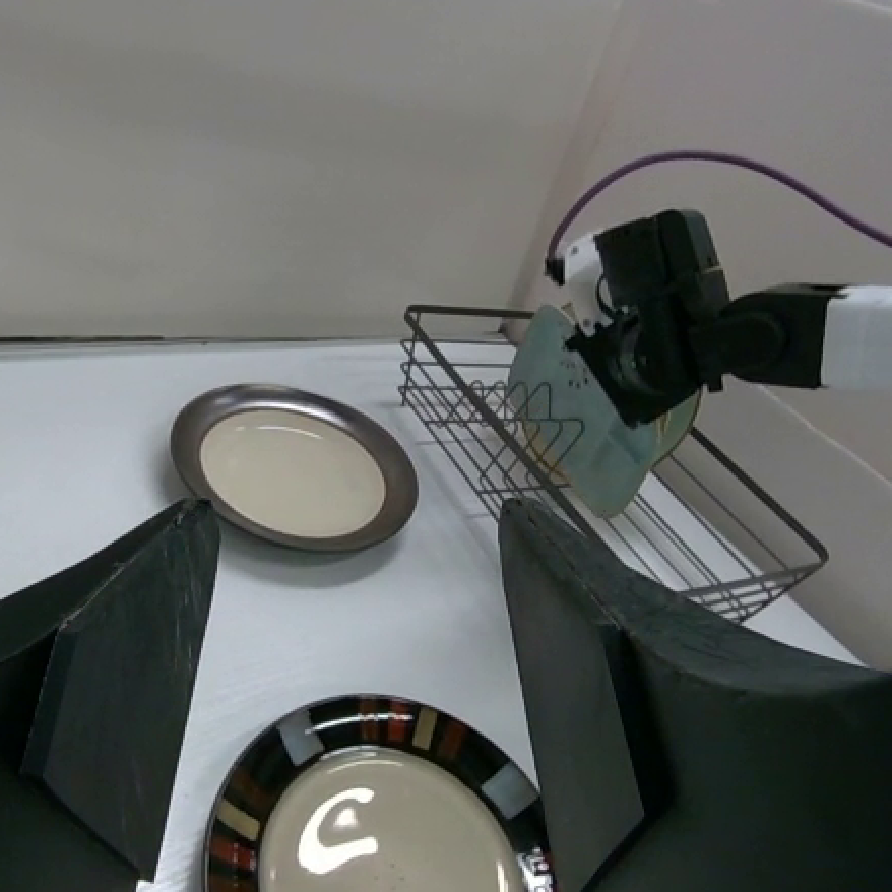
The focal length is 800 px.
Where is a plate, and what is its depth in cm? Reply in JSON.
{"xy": [291, 464], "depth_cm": 71.8}
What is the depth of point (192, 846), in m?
0.432
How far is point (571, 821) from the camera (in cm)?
9.4
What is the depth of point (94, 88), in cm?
66.5
